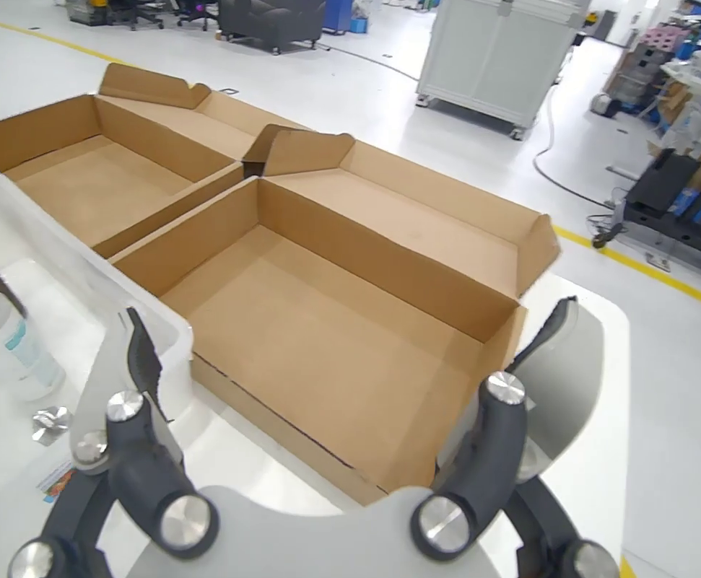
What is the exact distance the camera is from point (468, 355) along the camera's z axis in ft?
1.178

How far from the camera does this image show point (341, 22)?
3761 millimetres

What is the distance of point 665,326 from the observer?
1384 millimetres

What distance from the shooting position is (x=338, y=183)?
0.480 meters

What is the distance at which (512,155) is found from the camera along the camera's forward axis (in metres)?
2.263

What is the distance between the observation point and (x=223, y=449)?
0.864 ft

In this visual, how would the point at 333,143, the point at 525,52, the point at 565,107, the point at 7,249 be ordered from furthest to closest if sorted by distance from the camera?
the point at 565,107 → the point at 525,52 → the point at 333,143 → the point at 7,249

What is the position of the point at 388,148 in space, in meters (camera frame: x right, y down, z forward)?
(0.215, -0.831, 2.037)

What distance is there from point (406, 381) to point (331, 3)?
455.0cm

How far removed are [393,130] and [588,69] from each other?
4072 millimetres

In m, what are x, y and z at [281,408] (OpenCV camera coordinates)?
(-0.059, 0.101, 0.288)

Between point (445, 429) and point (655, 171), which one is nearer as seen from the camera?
point (445, 429)

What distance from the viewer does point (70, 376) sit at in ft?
0.907

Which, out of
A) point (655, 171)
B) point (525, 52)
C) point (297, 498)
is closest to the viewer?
point (297, 498)

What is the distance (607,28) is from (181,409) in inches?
258.57

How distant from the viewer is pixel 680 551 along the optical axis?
32.57 inches

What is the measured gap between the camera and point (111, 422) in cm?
7.5

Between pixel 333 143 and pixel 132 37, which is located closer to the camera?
pixel 333 143

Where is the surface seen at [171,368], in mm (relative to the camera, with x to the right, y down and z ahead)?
(-115, 51, 212)

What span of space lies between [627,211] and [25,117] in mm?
2156

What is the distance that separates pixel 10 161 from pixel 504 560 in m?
0.730

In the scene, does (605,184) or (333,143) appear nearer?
(333,143)

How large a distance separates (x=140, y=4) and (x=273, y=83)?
7.268 ft
